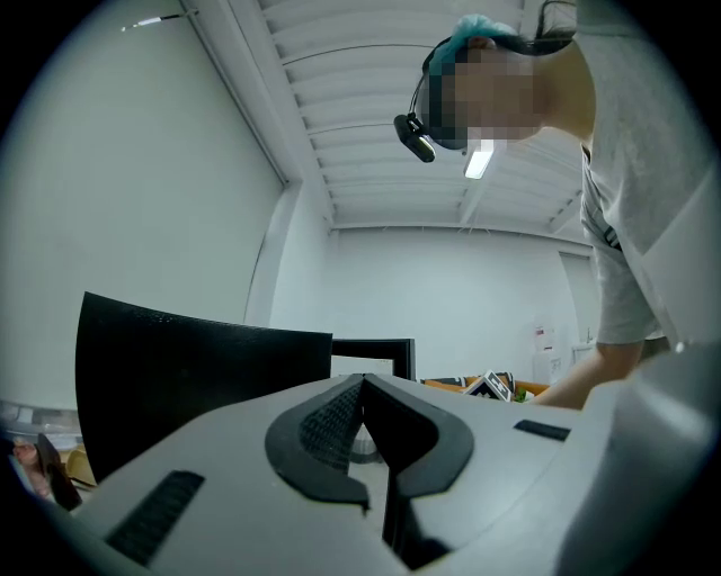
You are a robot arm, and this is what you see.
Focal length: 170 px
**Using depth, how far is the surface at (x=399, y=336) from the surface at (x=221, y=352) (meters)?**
Approx. 2.07 m.

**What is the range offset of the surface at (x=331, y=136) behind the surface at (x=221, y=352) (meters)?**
Approx. 1.24 m.

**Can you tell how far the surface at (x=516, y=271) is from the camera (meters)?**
Approx. 2.10 m.

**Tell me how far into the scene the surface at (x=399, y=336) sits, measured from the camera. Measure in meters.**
Approx. 2.04 m.

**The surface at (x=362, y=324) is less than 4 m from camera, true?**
Yes.

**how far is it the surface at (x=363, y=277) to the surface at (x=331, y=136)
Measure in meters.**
Approx. 1.72 m.

